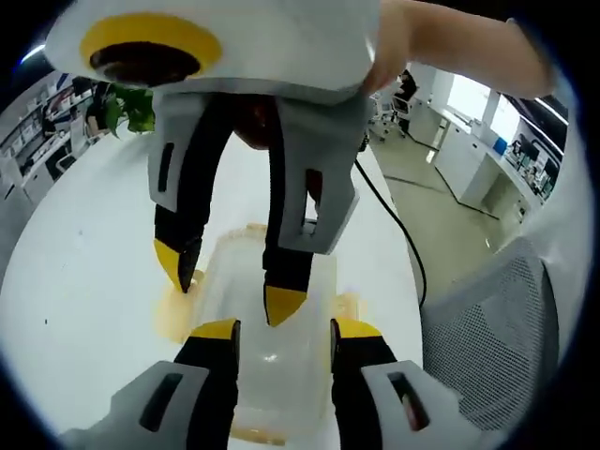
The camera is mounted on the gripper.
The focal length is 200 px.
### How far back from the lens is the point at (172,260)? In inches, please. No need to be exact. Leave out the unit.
4

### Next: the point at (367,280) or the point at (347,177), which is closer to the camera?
point at (347,177)

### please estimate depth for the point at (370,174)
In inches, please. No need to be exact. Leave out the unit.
15

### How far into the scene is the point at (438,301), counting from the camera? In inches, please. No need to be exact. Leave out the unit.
8

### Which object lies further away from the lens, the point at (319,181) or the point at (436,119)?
point at (436,119)

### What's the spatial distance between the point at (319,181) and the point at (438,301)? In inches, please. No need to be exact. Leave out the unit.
10

